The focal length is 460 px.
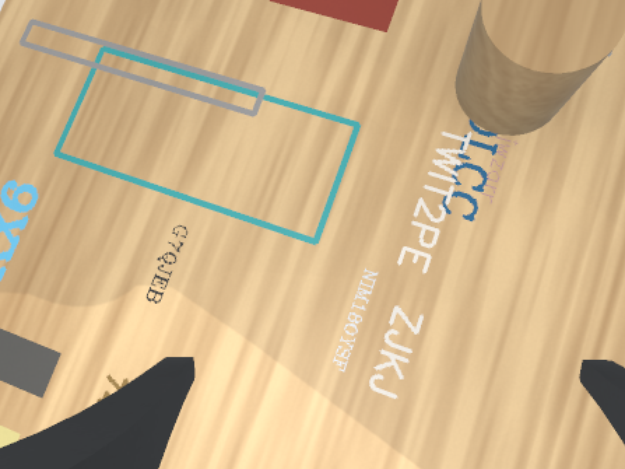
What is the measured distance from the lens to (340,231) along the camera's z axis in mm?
126

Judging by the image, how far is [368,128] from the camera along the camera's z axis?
130 millimetres

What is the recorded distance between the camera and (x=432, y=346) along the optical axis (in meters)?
0.117

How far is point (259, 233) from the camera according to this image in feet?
0.424

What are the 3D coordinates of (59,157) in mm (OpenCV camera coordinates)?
(-75, -23, 142)

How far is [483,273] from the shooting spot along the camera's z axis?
11.9 cm

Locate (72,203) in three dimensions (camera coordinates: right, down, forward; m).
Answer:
(-0.070, -0.009, 0.138)

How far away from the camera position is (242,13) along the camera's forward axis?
14.2 centimetres

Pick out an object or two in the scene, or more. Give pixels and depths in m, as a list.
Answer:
- cylinder (539, 37): 0.095 m

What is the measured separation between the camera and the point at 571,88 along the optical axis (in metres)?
0.102

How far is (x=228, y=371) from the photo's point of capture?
12.3 cm
